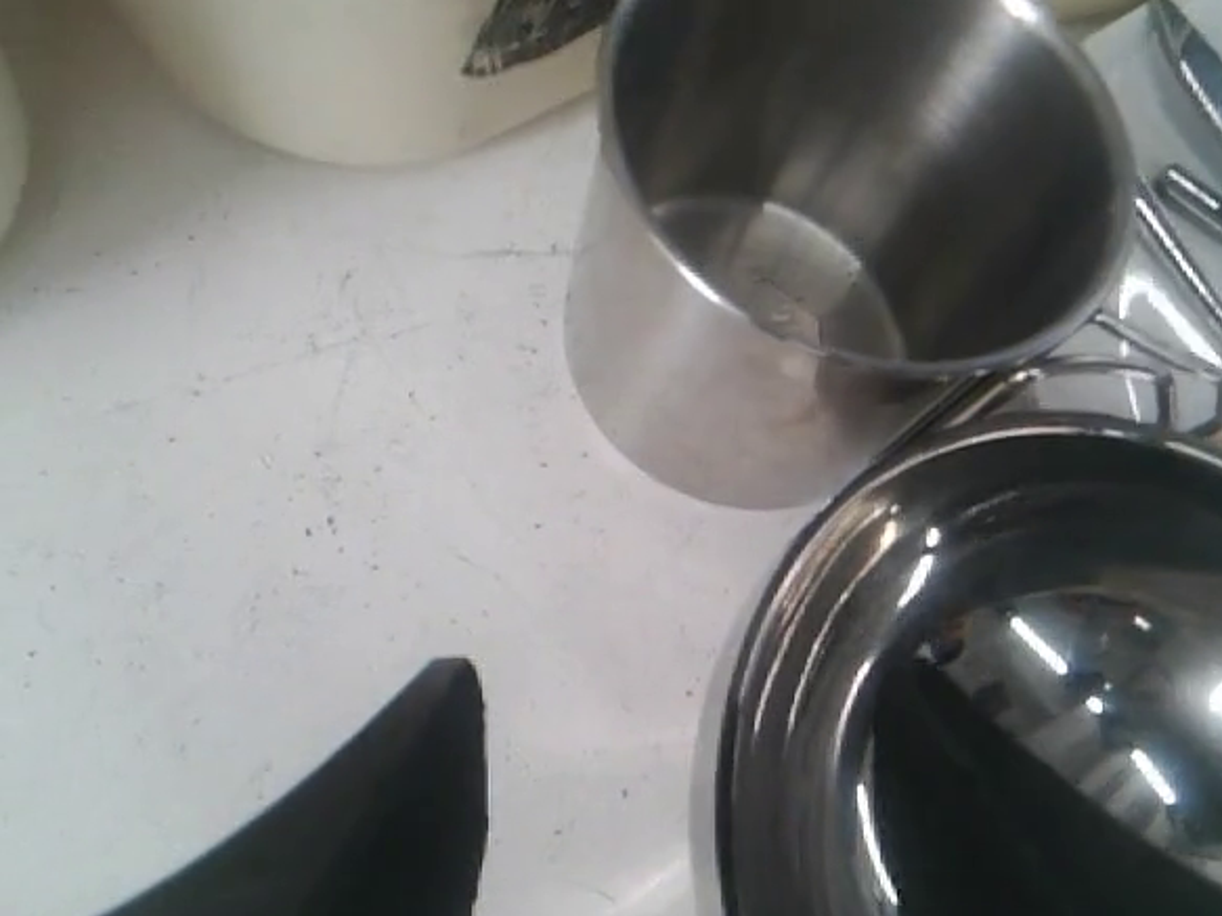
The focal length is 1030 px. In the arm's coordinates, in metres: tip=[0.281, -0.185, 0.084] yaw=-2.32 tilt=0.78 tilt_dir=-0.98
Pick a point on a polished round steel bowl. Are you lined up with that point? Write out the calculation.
Polished round steel bowl: at (1174, 629)
Spot straight below the gripper: (594, 784)
Offset right in the picture ≈ 0.081 m
Offset up in the picture ≈ 0.020 m
Picture right, in the arm's axes = (cos(yaw), sin(yaw)) = (cos(-2.32), sin(-2.32)) = (-0.681, -0.732)
Picture up, in the arm's axes = (-sin(yaw), cos(yaw)) = (0.732, -0.681)
Move = offset right × picture right + offset up × picture up = 0.081 × (-0.681, -0.732) + 0.020 × (0.732, -0.681) = (-0.041, -0.073) m
Target = tip + move = (0.281, -0.185) + (-0.041, -0.073) = (0.240, -0.258) m
Distance to move = √((-0.041)² + (-0.073)²) = 0.084 m
Lined up (within 0.02 m)? 0.084 ≥ 0.02, so no
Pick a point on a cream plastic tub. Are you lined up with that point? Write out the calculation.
Cream plastic tub: at (338, 84)
Spot straight below the gripper: (594, 784)
Offset right in the picture ≈ -0.054 m
Offset up in the picture ≈ 0.115 m
Picture right, in the arm's axes = (cos(yaw), sin(yaw)) = (cos(-2.32), sin(-2.32)) = (-0.681, -0.732)
Picture up, in the arm's axes = (-sin(yaw), cos(yaw)) = (0.732, -0.681)
Move = offset right × picture right + offset up × picture up = -0.054 × (-0.681, -0.732) + 0.115 × (0.732, -0.681) = (0.121, -0.039) m
Target = tip + move = (0.281, -0.185) + (0.121, -0.039) = (0.402, -0.224) m
Distance to move = √(0.121² + (-0.039)²) = 0.127 m
Lined up (within 0.02 m)? 0.127 ≥ 0.02, so no
